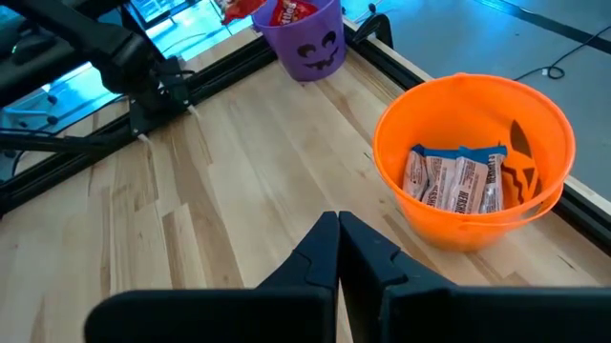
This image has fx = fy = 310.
If I flick the orange bucket at (475, 110) sideways toward whichever left-or-right border of the image is closest, does it go left or right? Answer in JSON. Answer: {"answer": "right"}
Would turning the camera left swing it toward or away from the orange bucket at (475, 110)? Answer in JSON. Answer: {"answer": "away from"}
